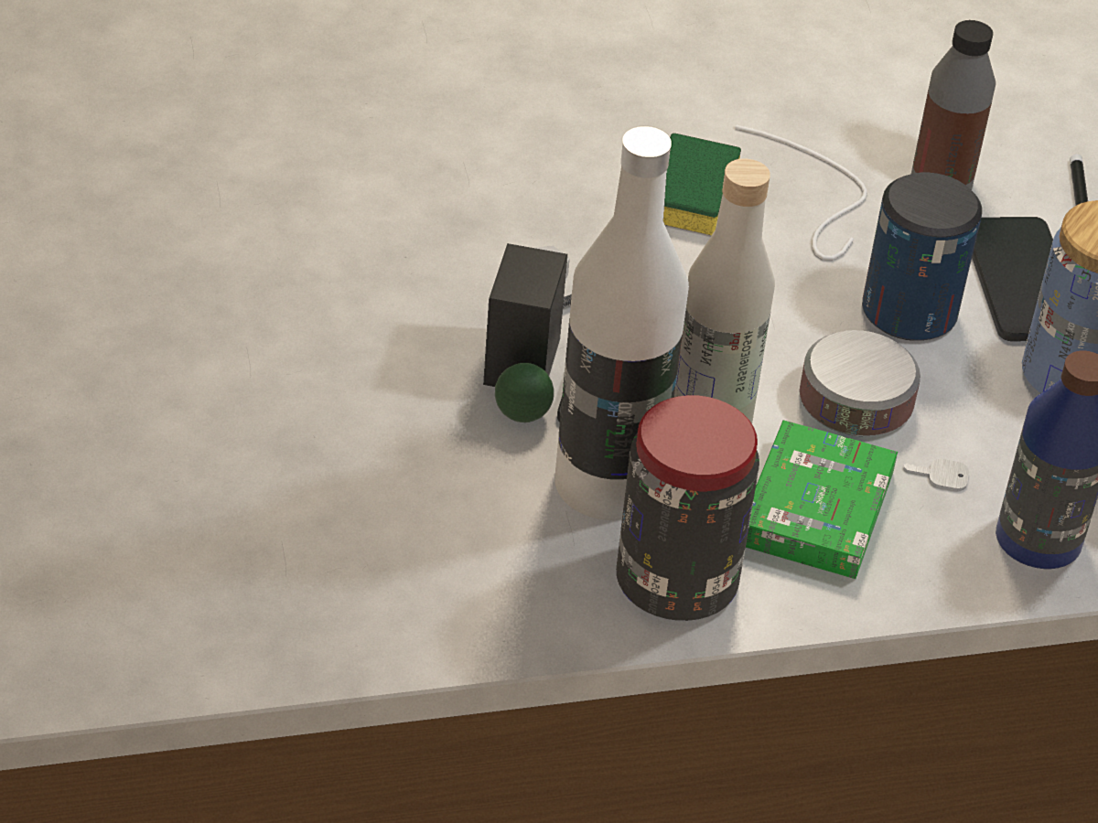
Prompt: Using depth, how far is the bottle located at (957, 106) from the sponge located at (695, 182)?
Response: 0.21 m

Prompt: Which of the surface at (660, 269) and the surface at (681, 245) is at the greater distance from the camera?
Response: the surface at (681, 245)

Prompt: Tell me how far it is between the phone located at (1012, 270) and the surface at (783, 59).
Response: 0.32 m

Prompt: In this picture, how far from the camera is the sponge located at (695, 182)?
Response: 2.00 m

Prompt: How far back from the lens is the surface at (643, 238)?
Response: 1.62 m

Prompt: How far does the bottle located at (957, 106) lie from the point of view of this shot?
Response: 1.98 m

